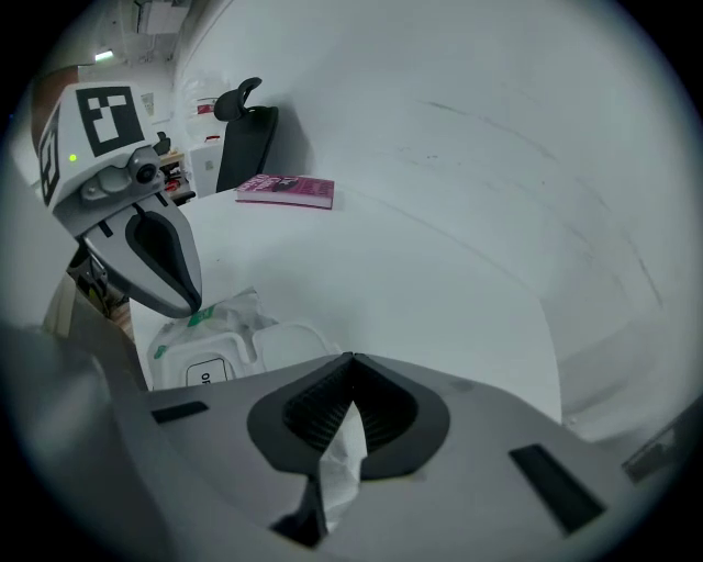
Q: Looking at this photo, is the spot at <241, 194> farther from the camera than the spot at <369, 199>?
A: nope
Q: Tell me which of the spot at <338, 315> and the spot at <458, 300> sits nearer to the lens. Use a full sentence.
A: Depth-wise, of the spot at <338, 315> and the spot at <458, 300>, the nearer is the spot at <338, 315>.
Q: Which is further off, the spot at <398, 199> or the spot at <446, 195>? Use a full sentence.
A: Measured from the camera, the farther of the spot at <398, 199> and the spot at <446, 195> is the spot at <398, 199>.
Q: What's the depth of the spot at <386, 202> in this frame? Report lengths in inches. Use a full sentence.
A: The camera depth at the spot at <386, 202> is 19.9 inches.
